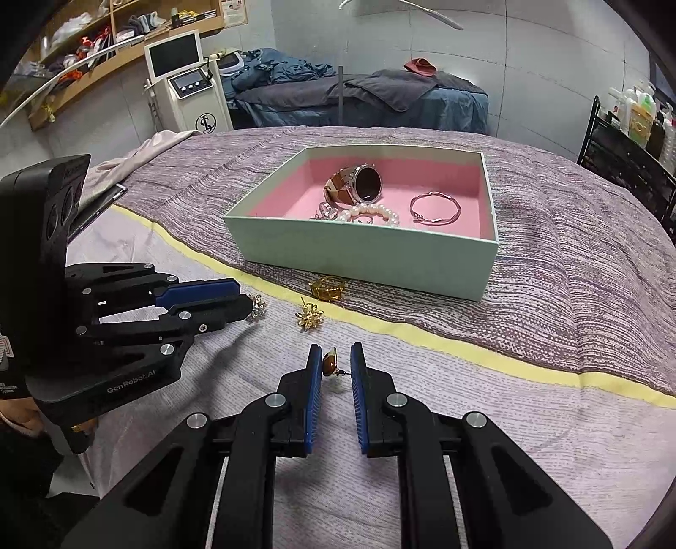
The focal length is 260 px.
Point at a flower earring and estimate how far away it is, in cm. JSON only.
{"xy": [309, 316], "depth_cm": 16.8}
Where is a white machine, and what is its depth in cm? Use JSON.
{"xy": [190, 85], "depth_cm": 92.5}
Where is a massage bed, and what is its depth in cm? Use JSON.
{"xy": [359, 97], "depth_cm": 71.9}
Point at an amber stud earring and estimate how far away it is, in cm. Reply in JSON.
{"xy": [331, 363], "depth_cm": 12.7}
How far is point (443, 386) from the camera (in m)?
0.122
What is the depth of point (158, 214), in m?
0.305
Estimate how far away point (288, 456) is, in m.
0.065
